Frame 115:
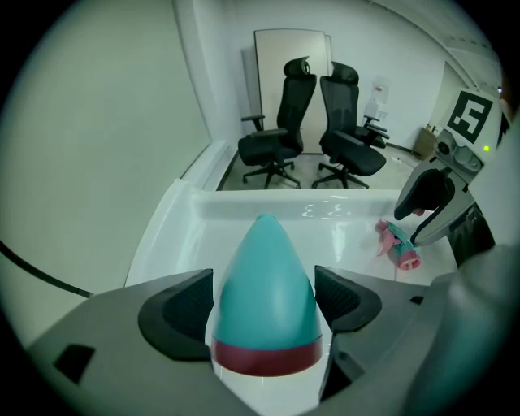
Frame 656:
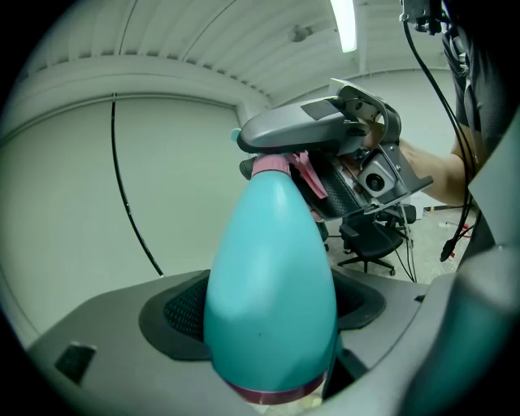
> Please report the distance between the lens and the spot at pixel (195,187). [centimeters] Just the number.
131.6
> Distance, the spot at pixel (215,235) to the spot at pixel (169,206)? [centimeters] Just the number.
64.7
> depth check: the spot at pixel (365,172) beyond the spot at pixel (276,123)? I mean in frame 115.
Nope
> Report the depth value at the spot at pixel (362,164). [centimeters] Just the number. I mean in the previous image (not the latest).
80.2
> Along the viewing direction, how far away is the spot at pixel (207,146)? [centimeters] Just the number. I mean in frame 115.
133.6
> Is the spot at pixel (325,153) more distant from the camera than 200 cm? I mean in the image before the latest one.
Nope
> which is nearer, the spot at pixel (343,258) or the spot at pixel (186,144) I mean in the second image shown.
spot at pixel (186,144)
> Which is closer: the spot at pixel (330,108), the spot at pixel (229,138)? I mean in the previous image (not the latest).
spot at pixel (330,108)
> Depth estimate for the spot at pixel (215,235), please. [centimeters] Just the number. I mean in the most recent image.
147.6
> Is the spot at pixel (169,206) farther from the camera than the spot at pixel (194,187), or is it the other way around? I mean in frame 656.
spot at pixel (194,187)
